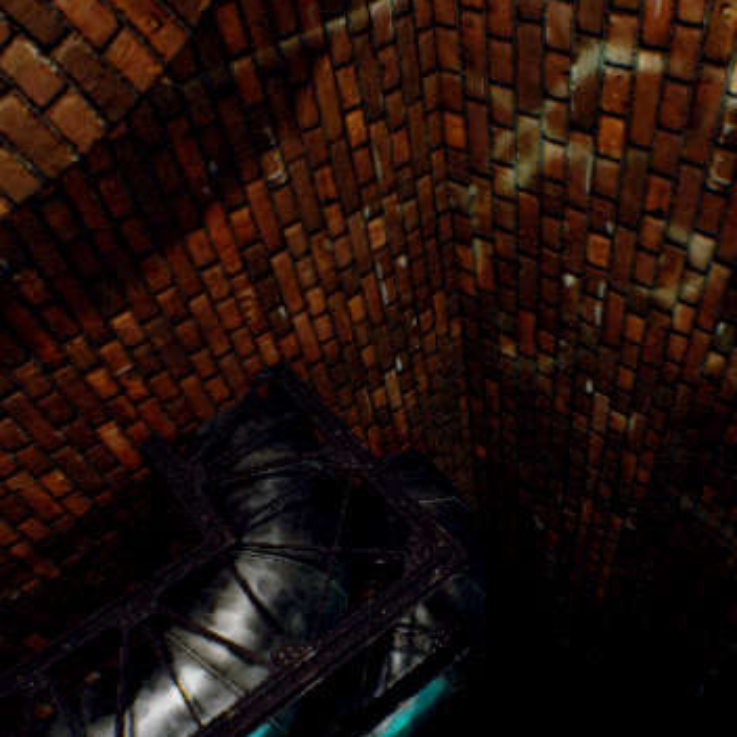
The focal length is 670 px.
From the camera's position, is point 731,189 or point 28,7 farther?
point 731,189

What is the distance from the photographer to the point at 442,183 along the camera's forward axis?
3113 mm

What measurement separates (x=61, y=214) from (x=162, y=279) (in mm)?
397

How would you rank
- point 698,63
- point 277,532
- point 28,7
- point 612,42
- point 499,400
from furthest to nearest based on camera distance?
point 499,400, point 277,532, point 612,42, point 698,63, point 28,7

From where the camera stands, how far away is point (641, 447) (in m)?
3.22

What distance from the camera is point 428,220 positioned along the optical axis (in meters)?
3.18

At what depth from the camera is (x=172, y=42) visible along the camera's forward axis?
2.09 m

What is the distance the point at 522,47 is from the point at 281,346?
4.93ft

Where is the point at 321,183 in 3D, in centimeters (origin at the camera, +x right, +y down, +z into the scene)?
(-16, -70, 276)

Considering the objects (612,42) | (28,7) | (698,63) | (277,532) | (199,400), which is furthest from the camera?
(199,400)

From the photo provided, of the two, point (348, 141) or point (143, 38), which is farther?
point (348, 141)

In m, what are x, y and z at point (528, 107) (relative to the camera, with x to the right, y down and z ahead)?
(0.61, -0.94, 2.58)

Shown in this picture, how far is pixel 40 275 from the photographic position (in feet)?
7.72

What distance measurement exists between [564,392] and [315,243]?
1.48m

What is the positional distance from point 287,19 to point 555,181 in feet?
3.61

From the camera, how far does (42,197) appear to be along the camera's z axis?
2.24 metres

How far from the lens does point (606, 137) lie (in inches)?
94.9

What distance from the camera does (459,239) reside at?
3.29 m

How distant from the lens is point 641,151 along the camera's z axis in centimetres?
234

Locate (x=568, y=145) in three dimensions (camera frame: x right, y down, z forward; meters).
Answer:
(0.75, -0.80, 2.55)

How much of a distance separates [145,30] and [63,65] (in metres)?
0.24

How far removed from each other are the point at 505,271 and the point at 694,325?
931 millimetres

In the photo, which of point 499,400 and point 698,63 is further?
point 499,400
